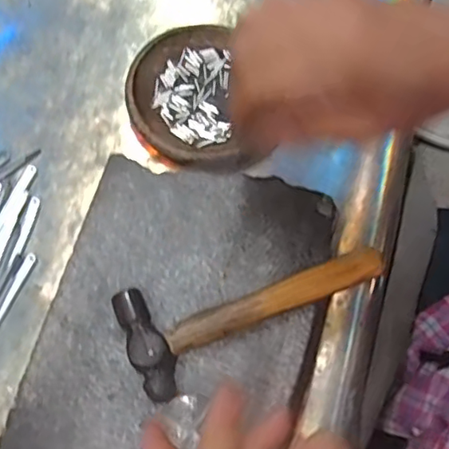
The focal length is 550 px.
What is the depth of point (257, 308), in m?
0.31
